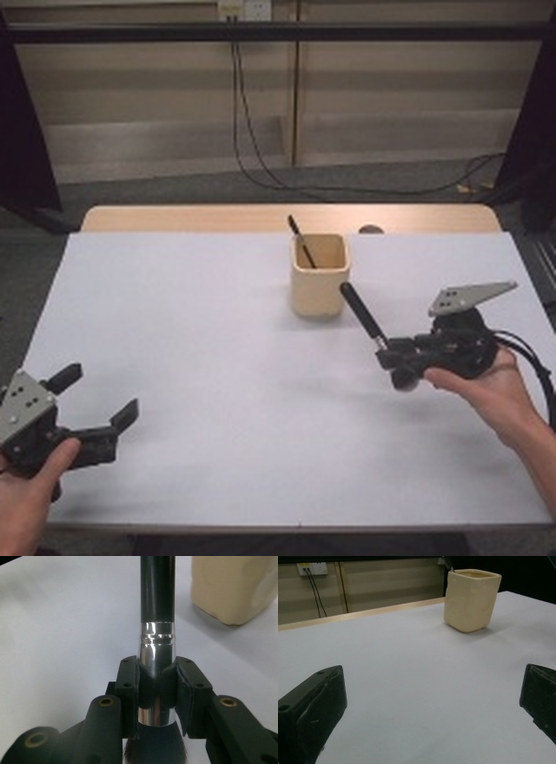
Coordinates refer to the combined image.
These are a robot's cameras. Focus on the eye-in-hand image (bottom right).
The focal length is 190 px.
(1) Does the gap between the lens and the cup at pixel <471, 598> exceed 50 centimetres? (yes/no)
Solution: No
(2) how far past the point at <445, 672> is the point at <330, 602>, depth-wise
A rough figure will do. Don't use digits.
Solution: One hundred eleven centimetres
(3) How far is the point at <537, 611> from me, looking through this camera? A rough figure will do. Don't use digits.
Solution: Fifty-two centimetres
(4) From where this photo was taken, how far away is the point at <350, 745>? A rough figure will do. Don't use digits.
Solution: Eighteen centimetres
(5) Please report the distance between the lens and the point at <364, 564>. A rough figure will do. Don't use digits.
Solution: One hundred forty-one centimetres
